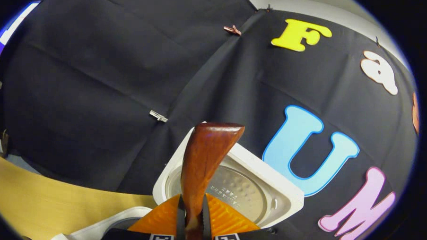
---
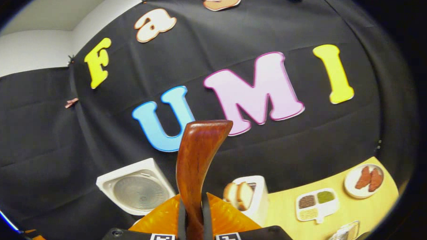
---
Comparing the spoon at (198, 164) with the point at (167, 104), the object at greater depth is the point at (167, 104).
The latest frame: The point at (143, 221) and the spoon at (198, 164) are 2.5 inches apart.
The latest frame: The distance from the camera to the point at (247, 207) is 14.9 inches.
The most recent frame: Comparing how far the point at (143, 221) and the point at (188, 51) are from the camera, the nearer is the point at (143, 221).
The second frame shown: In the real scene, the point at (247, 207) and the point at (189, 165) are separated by 15.9 inches, point to point.
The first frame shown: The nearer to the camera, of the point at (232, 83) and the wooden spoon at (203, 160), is the wooden spoon at (203, 160).
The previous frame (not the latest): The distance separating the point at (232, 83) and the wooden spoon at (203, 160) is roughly 26.1 inches.
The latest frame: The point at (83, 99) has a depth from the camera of 29.7 inches.
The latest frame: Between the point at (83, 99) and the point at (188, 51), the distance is 31.7 inches.
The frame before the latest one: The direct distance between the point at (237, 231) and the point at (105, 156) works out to 34.1 inches.
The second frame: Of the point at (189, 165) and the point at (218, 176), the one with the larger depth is the point at (218, 176).
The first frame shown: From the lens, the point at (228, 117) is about 26.1 inches away.
